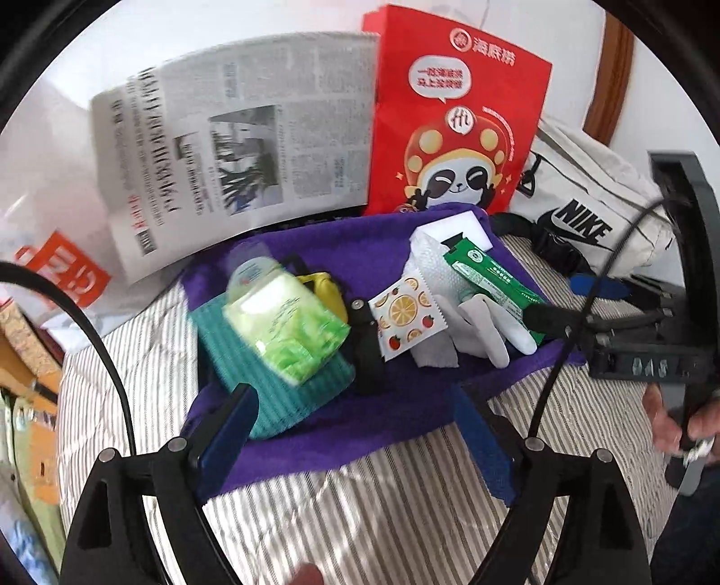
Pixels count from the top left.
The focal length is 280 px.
Depth estimate for point column 311, row 489, please. Measure in metres. Tell me briefly.
I'd say 0.170 m.
Is point column 576, row 328 or is point column 427, row 173 the farther one from the camera? Tell me briefly.
Point column 427, row 173 is further.
Point column 429, row 98 or point column 524, row 173: which one is farther away from the camera? Tell me briefly.
I think point column 524, row 173.
what is distance of point column 348, row 229 to the camera
Measure in metres. Tell me briefly.
Maybe 0.291 m.
